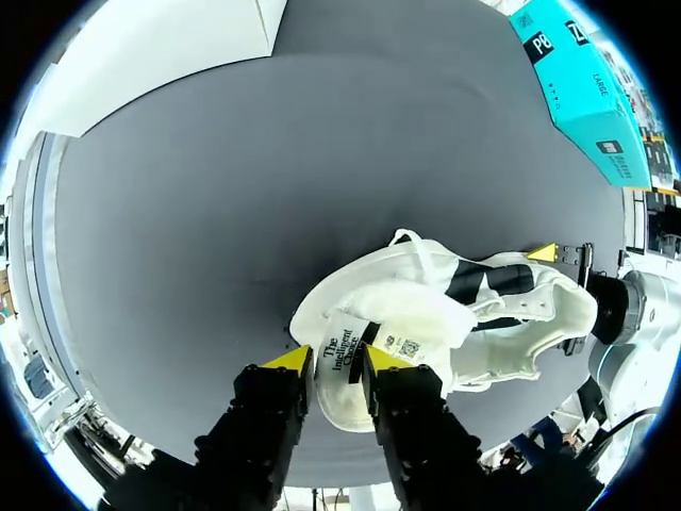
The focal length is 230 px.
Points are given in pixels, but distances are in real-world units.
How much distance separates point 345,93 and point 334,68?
1.31 inches

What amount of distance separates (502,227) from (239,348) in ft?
0.999

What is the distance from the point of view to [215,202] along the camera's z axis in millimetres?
173

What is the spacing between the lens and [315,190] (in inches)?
6.99

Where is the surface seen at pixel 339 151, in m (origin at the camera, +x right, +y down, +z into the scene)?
(0.001, -0.091, 0.173)

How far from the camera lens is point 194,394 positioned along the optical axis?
210mm

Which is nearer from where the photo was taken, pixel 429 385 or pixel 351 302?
pixel 429 385

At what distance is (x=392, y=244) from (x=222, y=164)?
0.541 ft

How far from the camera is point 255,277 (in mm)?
188

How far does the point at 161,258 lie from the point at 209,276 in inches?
2.50

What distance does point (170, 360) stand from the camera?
0.653 ft

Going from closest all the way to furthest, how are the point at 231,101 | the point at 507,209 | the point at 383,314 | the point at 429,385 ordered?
the point at 429,385 → the point at 383,314 → the point at 231,101 → the point at 507,209

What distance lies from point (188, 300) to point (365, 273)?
0.175 meters

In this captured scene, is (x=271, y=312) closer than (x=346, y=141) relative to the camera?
No

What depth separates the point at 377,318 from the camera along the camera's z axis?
119mm

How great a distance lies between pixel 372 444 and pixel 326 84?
437 millimetres

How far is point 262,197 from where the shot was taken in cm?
17.6

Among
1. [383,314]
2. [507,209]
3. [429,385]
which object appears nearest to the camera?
[429,385]

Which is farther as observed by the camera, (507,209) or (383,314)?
(507,209)

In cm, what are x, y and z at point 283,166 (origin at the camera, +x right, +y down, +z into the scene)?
(-4.6, -7.9, 17.2)

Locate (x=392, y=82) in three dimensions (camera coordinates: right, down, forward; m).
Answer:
(0.051, -0.172, 0.162)

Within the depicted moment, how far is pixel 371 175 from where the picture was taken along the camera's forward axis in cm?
17.8

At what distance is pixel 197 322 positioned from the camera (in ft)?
0.629
